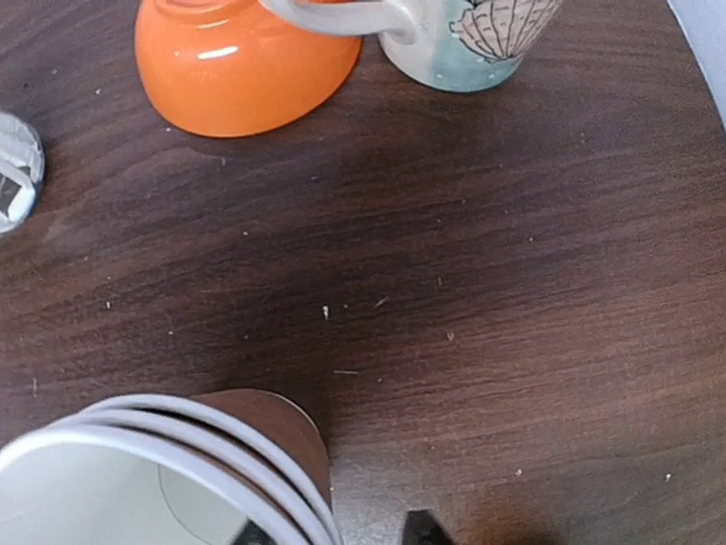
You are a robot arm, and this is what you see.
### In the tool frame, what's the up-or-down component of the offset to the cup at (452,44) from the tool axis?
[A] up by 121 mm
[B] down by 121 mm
A

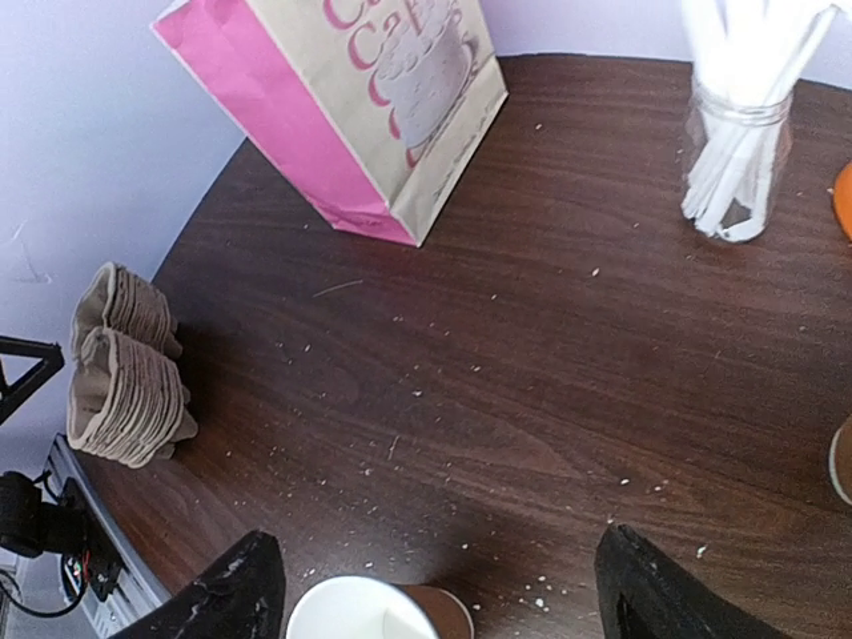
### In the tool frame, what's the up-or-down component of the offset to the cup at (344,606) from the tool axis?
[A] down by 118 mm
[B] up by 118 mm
A

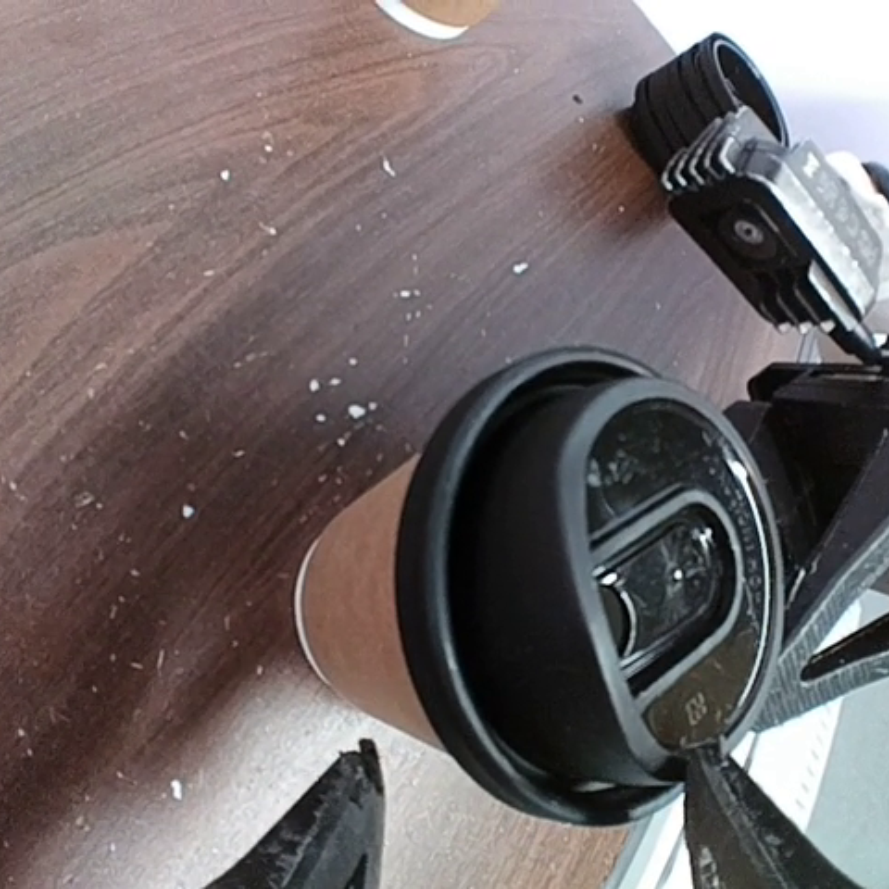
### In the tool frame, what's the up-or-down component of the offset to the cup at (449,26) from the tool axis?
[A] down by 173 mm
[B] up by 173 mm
B

